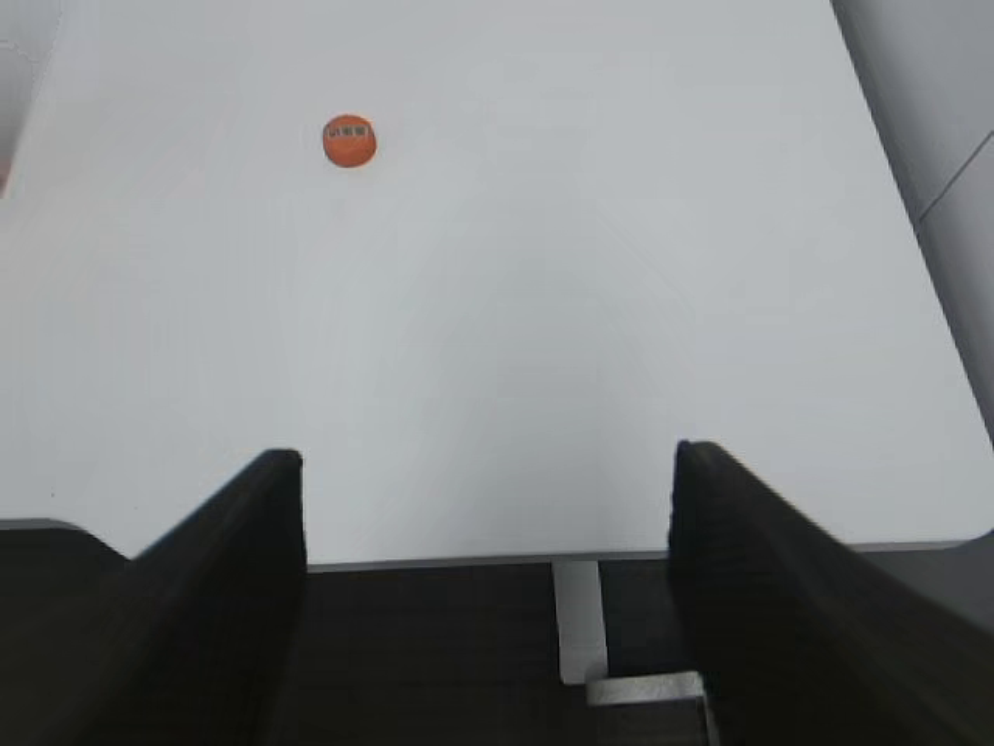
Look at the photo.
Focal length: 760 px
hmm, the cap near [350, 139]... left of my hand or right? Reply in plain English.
To reach the cap near [350, 139], the hand has to go left.
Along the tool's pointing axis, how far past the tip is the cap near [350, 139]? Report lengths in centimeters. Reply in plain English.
Along the tool axis, the cap near [350, 139] sits beyond the tool tip by 34.8 cm.
